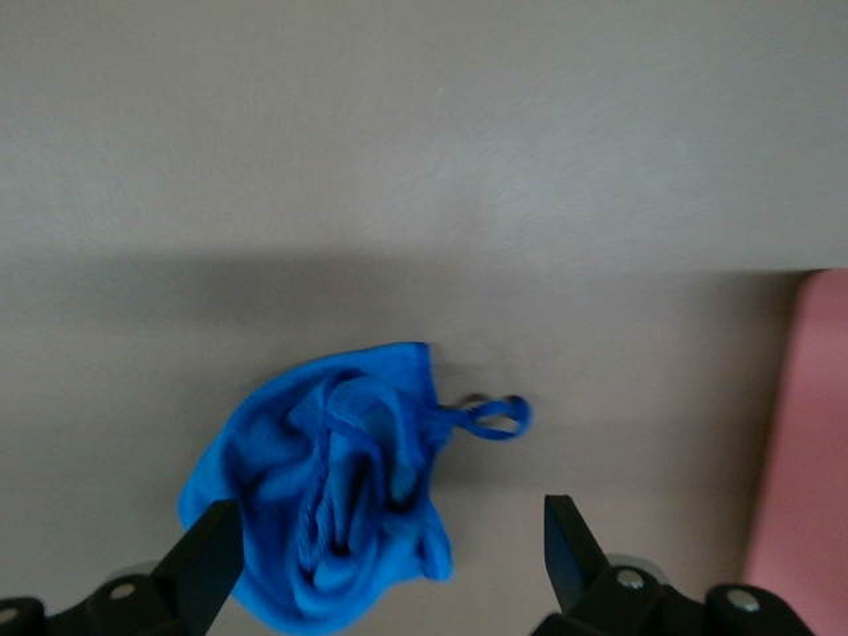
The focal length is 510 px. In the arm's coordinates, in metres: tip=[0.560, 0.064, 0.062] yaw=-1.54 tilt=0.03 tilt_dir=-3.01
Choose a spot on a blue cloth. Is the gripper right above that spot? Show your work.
Blue cloth: pixel (325, 456)
Where the gripper would land: (397, 464)
Gap right in the image: about -0.027 m
Gap up in the image: about 0.005 m
Image right, in the arm's axes = (cos(yaw), sin(yaw)) = (cos(-1.54), sin(-1.54)) = (0.031, -1.000)
Image up, in the arm's axes = (-sin(yaw), cos(yaw)) = (1.000, 0.031)
Move = gap right * image right + gap up * image up = -0.027 * (0.031, -1.000) + 0.005 * (1.000, 0.031) = (0.004, 0.027) m
Goal = tip + move = (0.560, 0.064) + (0.004, 0.027) = (0.564, 0.091) m
Length of the move = sqrt(0.004^2 + 0.027^2) = 0.027 m
Lined up (within 0.02 m)? 0.027 >= 0.02, so no
